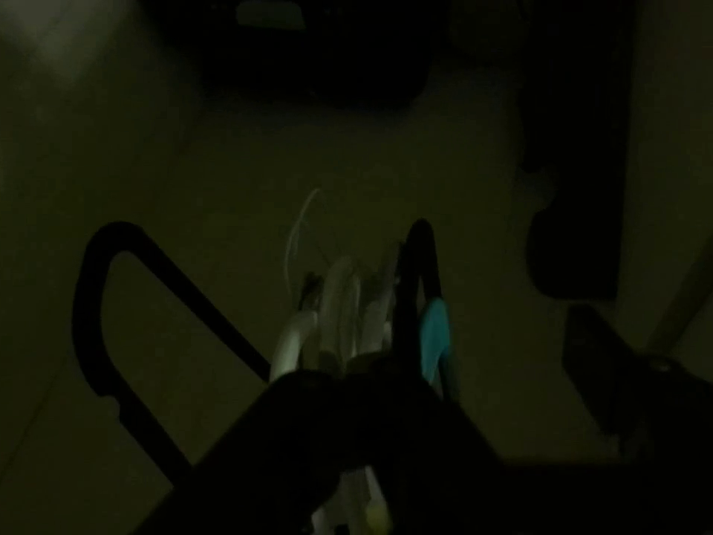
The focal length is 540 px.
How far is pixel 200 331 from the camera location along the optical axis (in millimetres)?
896

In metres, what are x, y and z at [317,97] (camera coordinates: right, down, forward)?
(-0.076, -0.336, 1.088)

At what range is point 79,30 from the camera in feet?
2.87

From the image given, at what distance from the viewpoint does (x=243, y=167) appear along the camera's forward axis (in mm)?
1057

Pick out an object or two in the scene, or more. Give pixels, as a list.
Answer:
- black hanger (92, 312)

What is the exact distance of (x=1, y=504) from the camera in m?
0.82

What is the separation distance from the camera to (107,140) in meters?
0.95

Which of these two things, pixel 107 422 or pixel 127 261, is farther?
pixel 127 261

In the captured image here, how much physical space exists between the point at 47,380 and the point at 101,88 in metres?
0.48

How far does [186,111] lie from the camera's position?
1.12 meters

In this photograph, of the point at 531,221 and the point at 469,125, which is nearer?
the point at 531,221

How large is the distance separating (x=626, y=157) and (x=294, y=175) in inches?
22.32

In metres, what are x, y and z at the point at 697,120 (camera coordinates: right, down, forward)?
(0.253, -0.109, 0.387)

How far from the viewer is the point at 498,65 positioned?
1042 mm

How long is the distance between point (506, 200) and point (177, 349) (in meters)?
0.59

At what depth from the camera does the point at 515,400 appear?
0.74 metres

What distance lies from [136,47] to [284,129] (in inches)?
11.24

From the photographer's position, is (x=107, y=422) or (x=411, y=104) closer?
(x=107, y=422)
